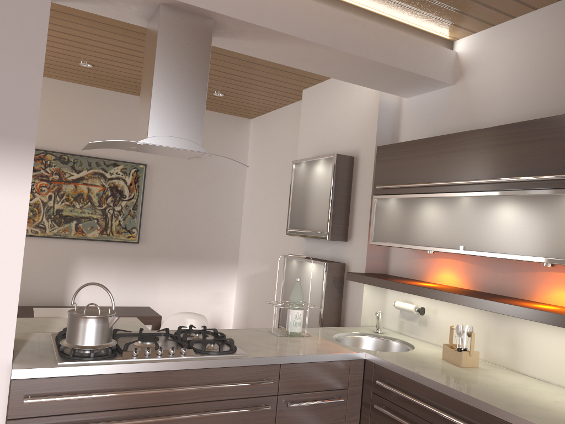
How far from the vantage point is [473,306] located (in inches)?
88.9

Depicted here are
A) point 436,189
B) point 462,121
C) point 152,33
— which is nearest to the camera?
point 152,33

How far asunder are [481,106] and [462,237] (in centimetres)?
82

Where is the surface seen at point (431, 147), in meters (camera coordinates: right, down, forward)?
(0.78, -0.34, 2.57)

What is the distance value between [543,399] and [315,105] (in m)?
2.70

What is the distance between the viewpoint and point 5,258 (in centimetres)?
181

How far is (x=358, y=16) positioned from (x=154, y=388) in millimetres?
2071

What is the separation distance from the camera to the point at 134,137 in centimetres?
489

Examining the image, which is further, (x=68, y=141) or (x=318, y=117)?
(x=68, y=141)

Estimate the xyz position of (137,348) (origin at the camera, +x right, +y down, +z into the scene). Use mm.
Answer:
(-599, 561, 2017)

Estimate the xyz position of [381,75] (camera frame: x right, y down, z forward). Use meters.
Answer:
(0.57, -0.79, 2.83)

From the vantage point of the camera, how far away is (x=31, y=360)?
1.87 metres

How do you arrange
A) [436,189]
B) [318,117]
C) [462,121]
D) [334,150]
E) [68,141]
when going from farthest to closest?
[68,141], [318,117], [334,150], [462,121], [436,189]

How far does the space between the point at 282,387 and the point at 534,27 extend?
216 cm

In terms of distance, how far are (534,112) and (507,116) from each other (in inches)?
6.1

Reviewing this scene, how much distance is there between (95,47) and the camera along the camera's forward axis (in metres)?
3.59

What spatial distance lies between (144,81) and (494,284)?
6.58 ft

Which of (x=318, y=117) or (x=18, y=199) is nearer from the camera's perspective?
(x=18, y=199)

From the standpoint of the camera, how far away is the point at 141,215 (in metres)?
4.91

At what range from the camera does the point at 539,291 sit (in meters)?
2.30

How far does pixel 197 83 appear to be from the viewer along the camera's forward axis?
2.23 m

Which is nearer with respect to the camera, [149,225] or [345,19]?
[345,19]

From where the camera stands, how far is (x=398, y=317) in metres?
3.12
